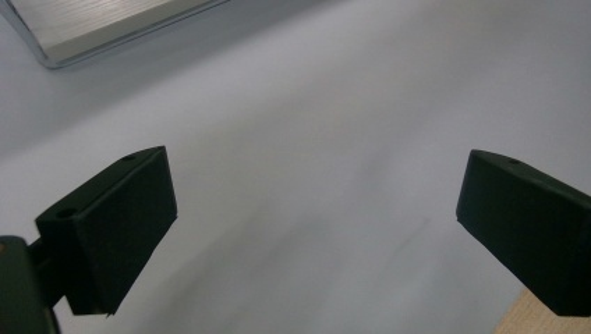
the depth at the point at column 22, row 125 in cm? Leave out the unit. 15
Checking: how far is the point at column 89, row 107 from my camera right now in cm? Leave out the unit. 16
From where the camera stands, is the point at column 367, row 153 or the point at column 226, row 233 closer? point at column 226, row 233
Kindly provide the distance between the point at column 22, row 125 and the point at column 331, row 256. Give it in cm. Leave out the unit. 17
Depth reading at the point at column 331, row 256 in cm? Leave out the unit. 13
